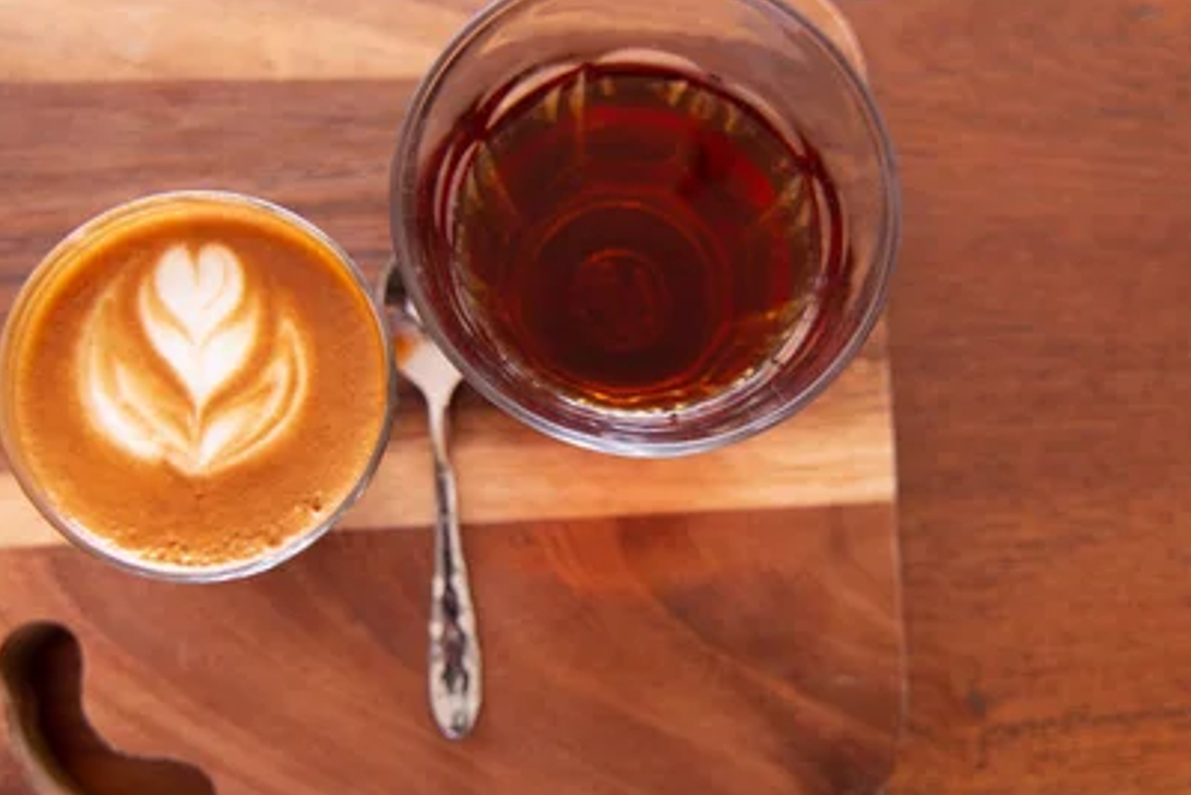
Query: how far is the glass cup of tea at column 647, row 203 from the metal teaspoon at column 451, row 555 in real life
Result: Around 8 cm
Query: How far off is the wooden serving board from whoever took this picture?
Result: Around 40 cm
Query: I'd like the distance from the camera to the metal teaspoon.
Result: Around 39 cm
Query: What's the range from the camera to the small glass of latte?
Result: Around 39 cm
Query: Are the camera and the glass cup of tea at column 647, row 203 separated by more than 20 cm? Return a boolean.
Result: True
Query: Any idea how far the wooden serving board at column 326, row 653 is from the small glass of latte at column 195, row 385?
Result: Around 6 cm
